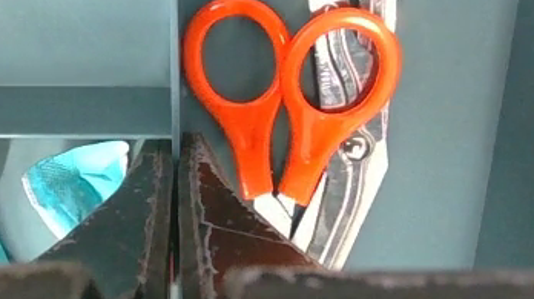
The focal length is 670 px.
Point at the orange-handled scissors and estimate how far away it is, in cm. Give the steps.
Location: (319, 129)
Edges: (193, 92), (376, 112)
Apparent size = sqrt((376 - 193)^2 + (112 - 92)^2) = 184 px
Real size ≈ 3.9 cm
Depth = focal length * real size / apparent size = 670 * 3.9 / 184 = 14.2 cm
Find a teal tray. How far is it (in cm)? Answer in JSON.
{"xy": [22, 65], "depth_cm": 14.5}
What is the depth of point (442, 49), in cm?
14.4
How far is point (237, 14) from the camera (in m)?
0.140
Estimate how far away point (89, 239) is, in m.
0.085
